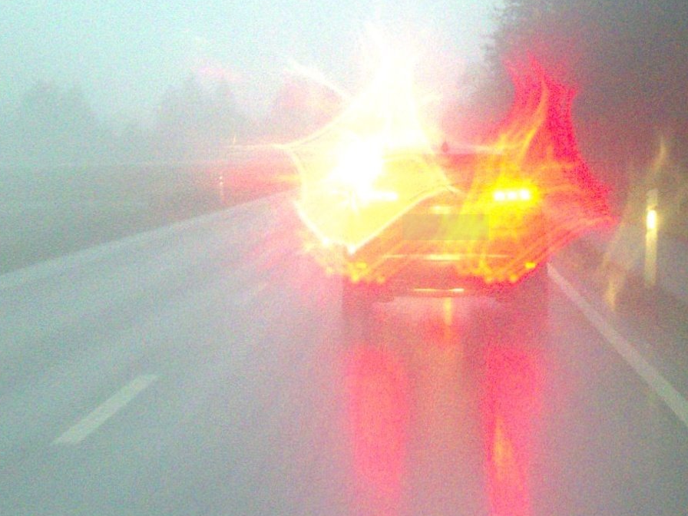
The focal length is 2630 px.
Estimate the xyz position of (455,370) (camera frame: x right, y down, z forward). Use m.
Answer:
(0.90, 0.90, 21.28)

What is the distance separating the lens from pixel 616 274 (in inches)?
834

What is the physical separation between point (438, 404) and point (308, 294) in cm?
137

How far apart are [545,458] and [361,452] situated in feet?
4.87

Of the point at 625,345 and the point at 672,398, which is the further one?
the point at 625,345

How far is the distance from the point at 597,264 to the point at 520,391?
120 centimetres

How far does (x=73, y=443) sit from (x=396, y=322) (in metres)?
7.56

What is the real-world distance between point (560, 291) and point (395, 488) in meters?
2.07

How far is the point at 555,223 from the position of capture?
21092 mm

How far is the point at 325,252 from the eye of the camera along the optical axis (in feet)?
69.6

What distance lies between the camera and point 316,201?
2124cm

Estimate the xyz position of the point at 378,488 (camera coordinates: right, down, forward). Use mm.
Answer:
(278, 1846, 21237)

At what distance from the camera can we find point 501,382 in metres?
21.4

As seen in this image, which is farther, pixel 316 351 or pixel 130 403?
pixel 316 351

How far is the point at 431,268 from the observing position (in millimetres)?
21180

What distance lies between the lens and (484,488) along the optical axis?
69.5 ft

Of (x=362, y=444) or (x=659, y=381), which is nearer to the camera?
(x=659, y=381)

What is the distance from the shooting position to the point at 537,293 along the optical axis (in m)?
21.2

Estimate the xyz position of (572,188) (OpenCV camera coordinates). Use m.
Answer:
(1.85, -0.55, 21.22)

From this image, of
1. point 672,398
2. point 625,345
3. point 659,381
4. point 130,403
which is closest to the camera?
point 130,403

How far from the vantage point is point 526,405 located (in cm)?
2120

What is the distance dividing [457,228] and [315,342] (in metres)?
1.45

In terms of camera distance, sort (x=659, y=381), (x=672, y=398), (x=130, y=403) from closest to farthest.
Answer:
(x=130, y=403)
(x=672, y=398)
(x=659, y=381)
